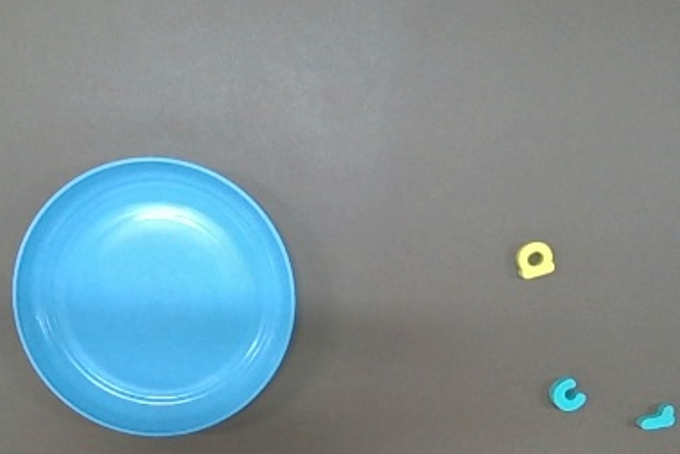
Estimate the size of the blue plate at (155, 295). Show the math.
True size ~ 19.7 cm
Edges: (13, 296), (295, 296)
Apparent size = 295 - 13 = 282 px
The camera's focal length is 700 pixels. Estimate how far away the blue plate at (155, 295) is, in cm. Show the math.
Distance from the camera = focal length * true size / apparent size = 700 * 19.7 / 282 = 48.9 cm
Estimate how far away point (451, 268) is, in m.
0.507
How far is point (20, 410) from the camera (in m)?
0.525
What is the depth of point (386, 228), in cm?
50.2
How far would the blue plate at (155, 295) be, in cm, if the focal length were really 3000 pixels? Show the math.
Distance from the camera = focal length * true size / apparent size = 3000 * 19.7 / 282 = 209.6 cm
